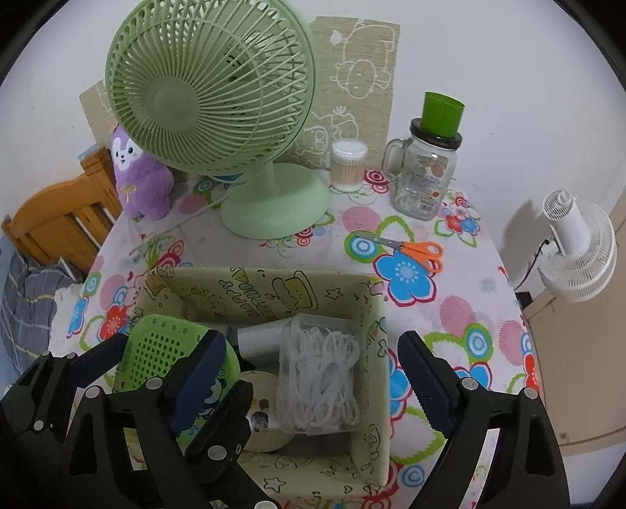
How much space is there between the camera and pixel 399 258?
30.0cm

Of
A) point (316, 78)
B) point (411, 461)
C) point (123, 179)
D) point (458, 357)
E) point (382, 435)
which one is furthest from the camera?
point (123, 179)

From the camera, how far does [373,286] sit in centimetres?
17.0

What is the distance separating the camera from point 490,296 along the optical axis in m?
0.26

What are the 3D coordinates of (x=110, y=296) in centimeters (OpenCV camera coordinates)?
(-31.3, 4.5, 27.6)

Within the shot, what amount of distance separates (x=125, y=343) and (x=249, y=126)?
185 mm

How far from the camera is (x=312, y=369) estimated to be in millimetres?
164

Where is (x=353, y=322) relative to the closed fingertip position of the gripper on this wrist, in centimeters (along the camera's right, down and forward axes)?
(3.6, 1.1, 7.8)

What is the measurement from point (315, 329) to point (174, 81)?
224mm

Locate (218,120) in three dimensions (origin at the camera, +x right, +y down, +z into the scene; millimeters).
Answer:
(-73, -115, 152)

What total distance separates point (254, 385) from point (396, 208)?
309 millimetres

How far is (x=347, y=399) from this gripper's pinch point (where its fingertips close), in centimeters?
6.5

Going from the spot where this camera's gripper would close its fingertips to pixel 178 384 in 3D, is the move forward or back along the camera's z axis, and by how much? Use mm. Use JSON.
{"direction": "back", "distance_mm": 59}

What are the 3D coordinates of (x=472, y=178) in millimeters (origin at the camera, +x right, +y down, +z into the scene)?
(358, -200, 423)

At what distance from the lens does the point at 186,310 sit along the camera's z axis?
22.1 cm

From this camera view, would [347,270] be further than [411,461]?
Yes

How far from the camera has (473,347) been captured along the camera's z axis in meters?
0.22

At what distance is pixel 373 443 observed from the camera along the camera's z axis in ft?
0.36

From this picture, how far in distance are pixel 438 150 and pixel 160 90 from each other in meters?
0.30

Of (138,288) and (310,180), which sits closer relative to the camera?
(138,288)

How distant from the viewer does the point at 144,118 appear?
147 millimetres

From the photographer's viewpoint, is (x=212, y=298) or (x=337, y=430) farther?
(x=212, y=298)

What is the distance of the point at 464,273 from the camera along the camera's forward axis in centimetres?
28.1

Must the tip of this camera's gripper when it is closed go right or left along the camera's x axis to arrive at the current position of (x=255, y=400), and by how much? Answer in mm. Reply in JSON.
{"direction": "left", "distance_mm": 47}

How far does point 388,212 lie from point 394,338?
197 millimetres

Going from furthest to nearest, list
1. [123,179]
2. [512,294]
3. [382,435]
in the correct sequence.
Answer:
1. [123,179]
2. [512,294]
3. [382,435]

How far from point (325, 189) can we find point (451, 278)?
0.753 ft
